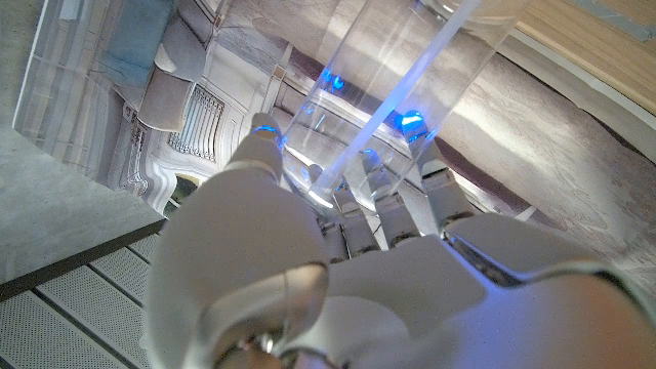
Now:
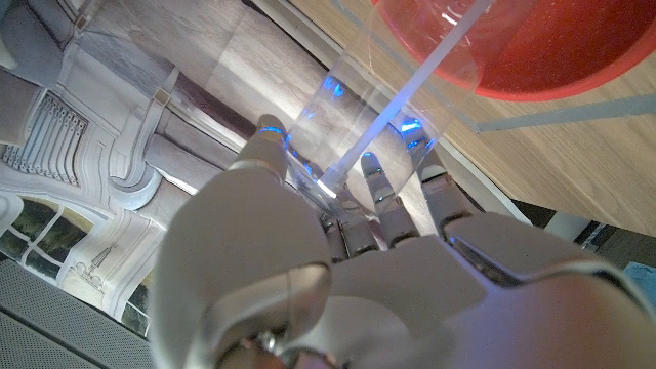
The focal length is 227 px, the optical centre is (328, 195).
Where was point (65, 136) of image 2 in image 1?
[208, 119]
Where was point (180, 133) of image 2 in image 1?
[295, 104]
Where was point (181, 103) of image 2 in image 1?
[295, 75]
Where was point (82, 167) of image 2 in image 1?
[219, 144]
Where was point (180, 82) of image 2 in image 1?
[294, 56]
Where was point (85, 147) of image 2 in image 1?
[222, 126]
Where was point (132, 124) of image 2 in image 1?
[257, 101]
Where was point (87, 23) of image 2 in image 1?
[222, 21]
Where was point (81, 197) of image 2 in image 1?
[215, 171]
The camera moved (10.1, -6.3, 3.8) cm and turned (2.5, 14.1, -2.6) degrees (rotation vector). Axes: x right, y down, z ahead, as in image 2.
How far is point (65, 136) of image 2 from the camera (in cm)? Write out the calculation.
Match in image 1: (208, 119)
Lens distortion: small
With the camera's turn undone = (208, 119) rotated by (-2.5, -14.1, 2.6) degrees = (131, 109)
Shift in x = 131 - 65 = 66 px
Pixels from centre = 131 - 328 = -197 px
Depth = (focal length × move right - pixels from centre × move ahead) / shift = (227 × 10.1 - (-197) × 3.8) / 66 = (2292.7 - (-748.6)) / 66 = 3041.3 / 66 = 46.1 cm
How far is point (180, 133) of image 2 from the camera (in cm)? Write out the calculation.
Match in image 1: (295, 104)
Lens distortion: small, but non-square pixels can throw off triangulation
Estimated depth ≈ 45.3 cm
